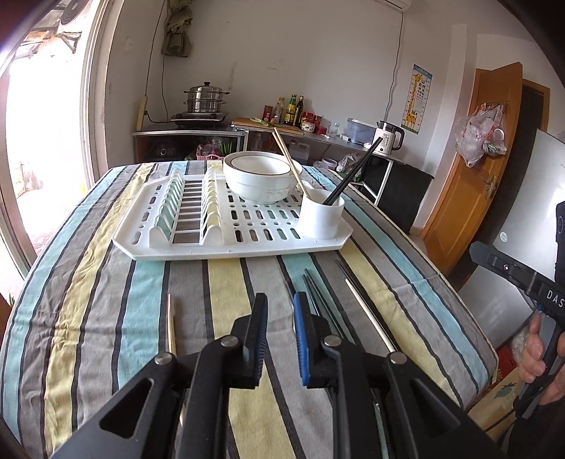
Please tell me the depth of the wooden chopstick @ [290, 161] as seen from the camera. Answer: About 31.8 cm from the camera.
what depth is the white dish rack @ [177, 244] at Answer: 27.9 cm from the camera.
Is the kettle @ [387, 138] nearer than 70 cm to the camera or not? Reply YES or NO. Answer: NO
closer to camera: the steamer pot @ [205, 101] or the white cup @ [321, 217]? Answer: The white cup is closest.
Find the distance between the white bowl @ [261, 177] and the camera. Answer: Somewhere near 34.4 cm.
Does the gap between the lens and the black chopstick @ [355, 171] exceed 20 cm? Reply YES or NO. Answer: YES
